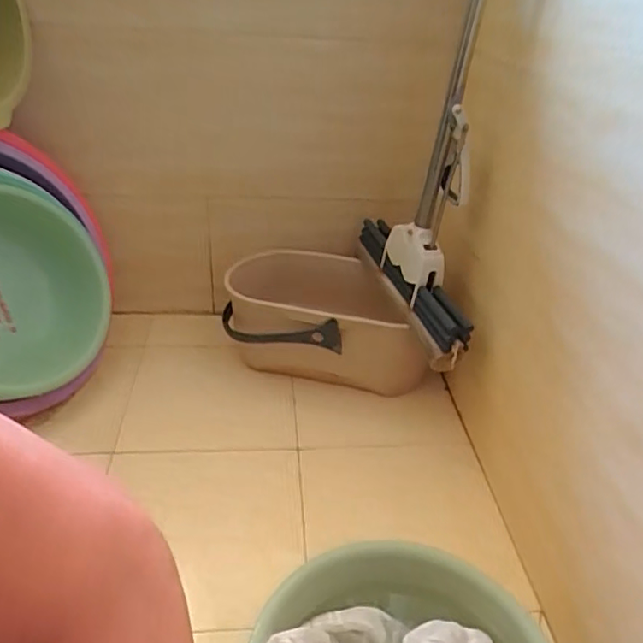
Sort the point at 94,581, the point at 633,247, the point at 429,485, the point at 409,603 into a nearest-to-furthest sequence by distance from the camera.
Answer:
the point at 94,581 < the point at 633,247 < the point at 409,603 < the point at 429,485

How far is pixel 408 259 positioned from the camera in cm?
99.4

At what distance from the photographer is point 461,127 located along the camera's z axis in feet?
2.936

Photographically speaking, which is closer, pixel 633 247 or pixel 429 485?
pixel 633 247

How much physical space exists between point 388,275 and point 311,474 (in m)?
0.384

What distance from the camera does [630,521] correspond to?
58.0cm

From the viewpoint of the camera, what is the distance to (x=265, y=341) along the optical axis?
104.1cm

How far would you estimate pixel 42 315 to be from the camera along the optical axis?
1.033 metres

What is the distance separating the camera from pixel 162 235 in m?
1.257

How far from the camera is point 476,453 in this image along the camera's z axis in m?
0.934

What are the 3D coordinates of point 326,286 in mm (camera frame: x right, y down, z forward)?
(10, -70, 1162)

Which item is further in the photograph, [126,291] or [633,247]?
[126,291]

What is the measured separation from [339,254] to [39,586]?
3.465ft

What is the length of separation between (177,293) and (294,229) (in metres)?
0.309

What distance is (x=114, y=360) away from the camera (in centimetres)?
117.7

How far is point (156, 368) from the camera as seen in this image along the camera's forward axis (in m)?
1.177

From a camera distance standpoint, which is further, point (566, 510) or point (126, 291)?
point (126, 291)

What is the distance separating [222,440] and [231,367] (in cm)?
20.6

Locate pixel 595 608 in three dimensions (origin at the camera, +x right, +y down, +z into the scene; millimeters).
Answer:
(307, 321, 641)

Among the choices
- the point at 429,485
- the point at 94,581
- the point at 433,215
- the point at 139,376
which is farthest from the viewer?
the point at 139,376

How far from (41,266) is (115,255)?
0.254 meters

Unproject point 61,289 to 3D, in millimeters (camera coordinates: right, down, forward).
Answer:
(-472, -58, 1044)

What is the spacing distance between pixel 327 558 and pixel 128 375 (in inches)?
26.26
